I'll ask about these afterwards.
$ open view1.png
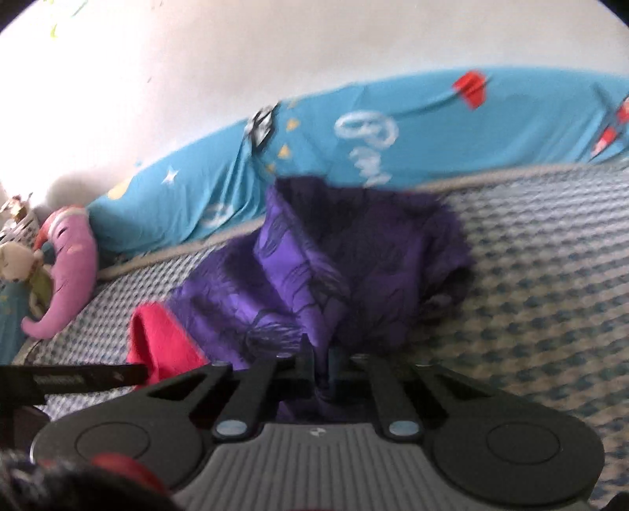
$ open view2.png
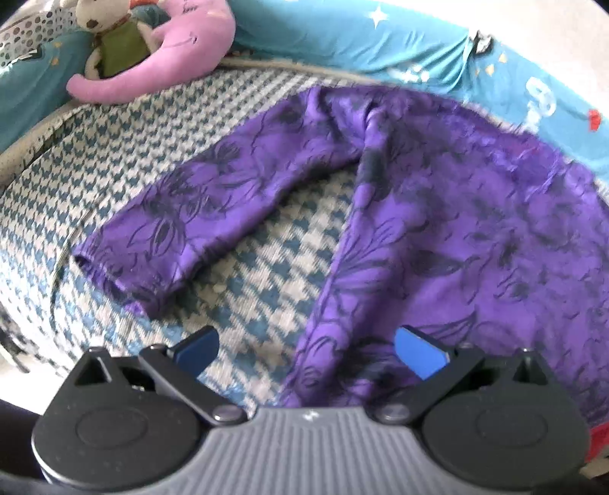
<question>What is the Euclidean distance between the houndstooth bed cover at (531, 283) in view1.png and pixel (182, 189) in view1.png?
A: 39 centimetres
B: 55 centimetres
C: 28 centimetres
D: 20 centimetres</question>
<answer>B</answer>
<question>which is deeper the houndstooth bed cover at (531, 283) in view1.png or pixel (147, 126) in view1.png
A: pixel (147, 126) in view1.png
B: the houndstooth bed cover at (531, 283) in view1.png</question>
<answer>A</answer>
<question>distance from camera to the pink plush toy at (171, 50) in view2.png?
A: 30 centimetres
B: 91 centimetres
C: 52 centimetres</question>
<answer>A</answer>
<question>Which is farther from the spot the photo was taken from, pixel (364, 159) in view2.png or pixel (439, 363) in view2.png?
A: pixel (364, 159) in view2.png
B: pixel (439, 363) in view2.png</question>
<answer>A</answer>
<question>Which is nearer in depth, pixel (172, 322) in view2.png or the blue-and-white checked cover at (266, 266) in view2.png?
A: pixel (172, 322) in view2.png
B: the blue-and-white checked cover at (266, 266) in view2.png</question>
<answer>A</answer>
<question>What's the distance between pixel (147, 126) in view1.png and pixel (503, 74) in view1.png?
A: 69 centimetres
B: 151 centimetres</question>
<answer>A</answer>
